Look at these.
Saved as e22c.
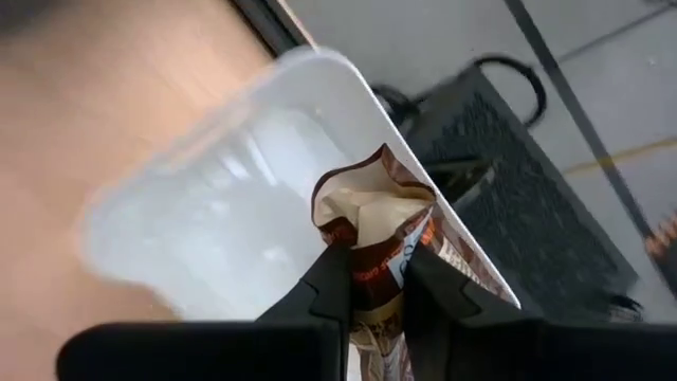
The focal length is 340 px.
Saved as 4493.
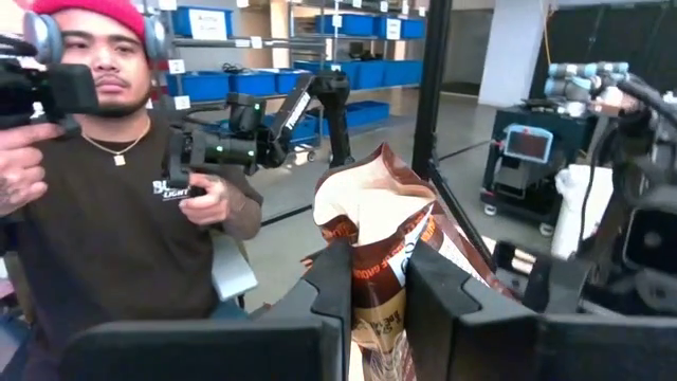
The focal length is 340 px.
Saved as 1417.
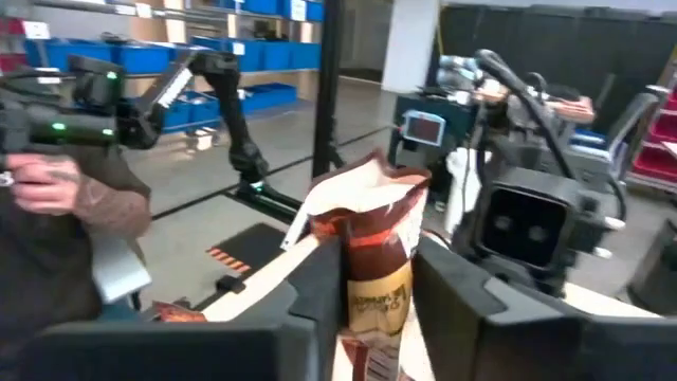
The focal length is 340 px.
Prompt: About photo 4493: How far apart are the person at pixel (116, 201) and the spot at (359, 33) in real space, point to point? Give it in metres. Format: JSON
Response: {"value_m": 3.821}

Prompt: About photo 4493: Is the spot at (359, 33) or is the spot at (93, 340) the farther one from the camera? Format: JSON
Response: {"value": "spot at (359, 33)"}

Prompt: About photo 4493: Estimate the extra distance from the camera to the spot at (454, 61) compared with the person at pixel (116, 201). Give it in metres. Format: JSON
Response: {"value_m": 4.484}

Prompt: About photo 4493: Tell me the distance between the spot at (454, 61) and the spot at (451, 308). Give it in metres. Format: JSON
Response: {"value_m": 5.649}

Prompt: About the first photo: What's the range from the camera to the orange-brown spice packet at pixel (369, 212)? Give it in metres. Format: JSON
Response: {"value_m": 0.091}

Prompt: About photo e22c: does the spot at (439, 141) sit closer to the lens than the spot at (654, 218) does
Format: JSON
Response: {"value": true}

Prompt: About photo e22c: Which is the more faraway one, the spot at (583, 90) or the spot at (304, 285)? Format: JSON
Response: {"value": "spot at (583, 90)"}

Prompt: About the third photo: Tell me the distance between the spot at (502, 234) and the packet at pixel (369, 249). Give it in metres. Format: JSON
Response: {"value_m": 0.145}

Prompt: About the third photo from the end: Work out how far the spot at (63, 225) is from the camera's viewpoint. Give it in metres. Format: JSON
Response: {"value_m": 0.193}

